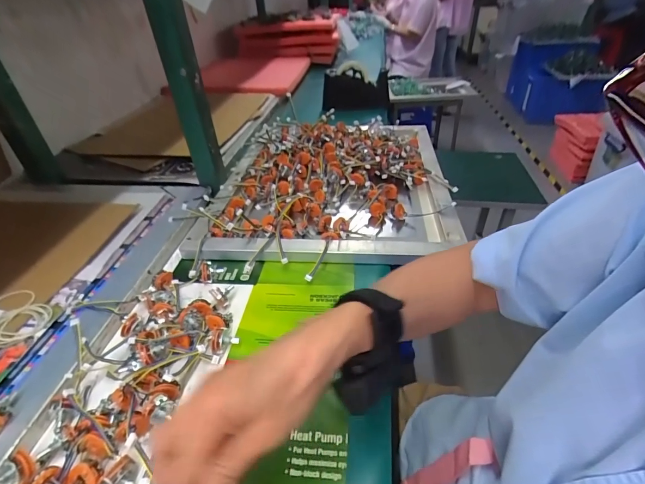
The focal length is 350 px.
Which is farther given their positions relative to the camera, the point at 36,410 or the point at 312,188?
the point at 312,188

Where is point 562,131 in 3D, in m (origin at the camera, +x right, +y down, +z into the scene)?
(1.448, -0.669, 2.104)

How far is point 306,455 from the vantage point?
301 mm

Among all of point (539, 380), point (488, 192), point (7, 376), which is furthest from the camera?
point (488, 192)

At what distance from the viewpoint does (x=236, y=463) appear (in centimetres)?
20.5

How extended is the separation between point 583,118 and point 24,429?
2626mm

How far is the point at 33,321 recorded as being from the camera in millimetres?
400

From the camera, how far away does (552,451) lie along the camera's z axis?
24.7 centimetres

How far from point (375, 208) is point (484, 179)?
0.835 m

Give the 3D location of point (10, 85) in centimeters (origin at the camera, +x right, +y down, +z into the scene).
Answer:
(-54.8, -27.4, 61.1)

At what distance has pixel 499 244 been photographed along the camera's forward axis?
1.049 ft

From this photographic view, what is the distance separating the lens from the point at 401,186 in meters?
0.688

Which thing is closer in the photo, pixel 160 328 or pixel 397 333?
pixel 397 333

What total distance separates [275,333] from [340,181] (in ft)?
1.115

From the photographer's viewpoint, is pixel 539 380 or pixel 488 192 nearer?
pixel 539 380

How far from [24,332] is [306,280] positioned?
324mm

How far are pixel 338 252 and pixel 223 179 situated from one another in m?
0.321

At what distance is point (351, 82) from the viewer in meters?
1.105

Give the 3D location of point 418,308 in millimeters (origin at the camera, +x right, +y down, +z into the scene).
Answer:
(88, 61, 320)

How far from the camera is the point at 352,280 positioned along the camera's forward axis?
0.469 meters

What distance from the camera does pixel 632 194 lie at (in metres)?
0.256

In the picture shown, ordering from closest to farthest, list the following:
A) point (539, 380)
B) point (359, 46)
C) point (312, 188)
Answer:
point (539, 380) < point (312, 188) < point (359, 46)

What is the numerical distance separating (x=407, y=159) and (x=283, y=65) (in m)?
1.152
